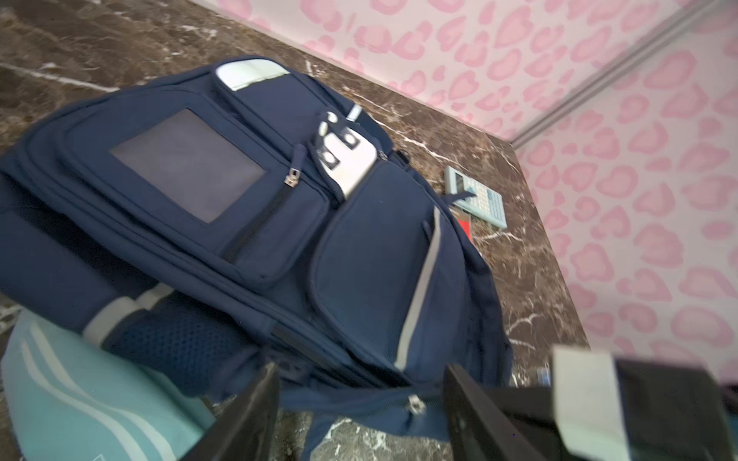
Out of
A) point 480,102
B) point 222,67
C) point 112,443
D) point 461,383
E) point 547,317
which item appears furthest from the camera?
point 480,102

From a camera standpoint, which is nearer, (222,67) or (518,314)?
(222,67)

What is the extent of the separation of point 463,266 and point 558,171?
59.7 cm

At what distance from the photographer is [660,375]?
0.093 meters

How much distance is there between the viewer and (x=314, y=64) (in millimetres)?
469

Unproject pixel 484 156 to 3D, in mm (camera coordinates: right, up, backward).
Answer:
(317, 177, -662)

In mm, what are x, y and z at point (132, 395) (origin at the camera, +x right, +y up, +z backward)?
(-154, -104, -174)

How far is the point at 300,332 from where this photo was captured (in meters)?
0.188

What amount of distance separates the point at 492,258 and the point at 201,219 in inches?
19.78

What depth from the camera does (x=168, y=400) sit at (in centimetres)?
18.3

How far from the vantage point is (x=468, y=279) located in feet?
1.172

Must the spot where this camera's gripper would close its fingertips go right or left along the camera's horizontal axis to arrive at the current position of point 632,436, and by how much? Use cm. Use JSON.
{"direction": "right", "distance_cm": 9.2}

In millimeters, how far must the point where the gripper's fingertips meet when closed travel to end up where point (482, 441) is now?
42

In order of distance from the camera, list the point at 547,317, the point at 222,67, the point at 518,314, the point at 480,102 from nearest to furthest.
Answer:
the point at 222,67 < the point at 518,314 < the point at 547,317 < the point at 480,102

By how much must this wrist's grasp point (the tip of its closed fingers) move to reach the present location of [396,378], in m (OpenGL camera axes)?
(0.029, -0.063, -0.116)

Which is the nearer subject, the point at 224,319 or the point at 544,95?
the point at 224,319

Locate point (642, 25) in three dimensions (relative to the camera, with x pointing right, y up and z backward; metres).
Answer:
(0.599, 0.406, -0.547)

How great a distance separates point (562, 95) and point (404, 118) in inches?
18.72

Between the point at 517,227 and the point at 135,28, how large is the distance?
0.748m

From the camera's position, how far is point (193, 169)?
0.687 feet

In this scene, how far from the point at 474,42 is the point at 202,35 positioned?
1.634 ft

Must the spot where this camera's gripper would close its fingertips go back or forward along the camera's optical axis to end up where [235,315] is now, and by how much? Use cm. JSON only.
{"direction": "forward", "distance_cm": 7.9}

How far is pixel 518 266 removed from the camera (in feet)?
1.796

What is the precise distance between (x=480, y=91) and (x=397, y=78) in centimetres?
22.2

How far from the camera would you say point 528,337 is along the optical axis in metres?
0.475

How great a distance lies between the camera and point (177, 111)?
22.3 cm
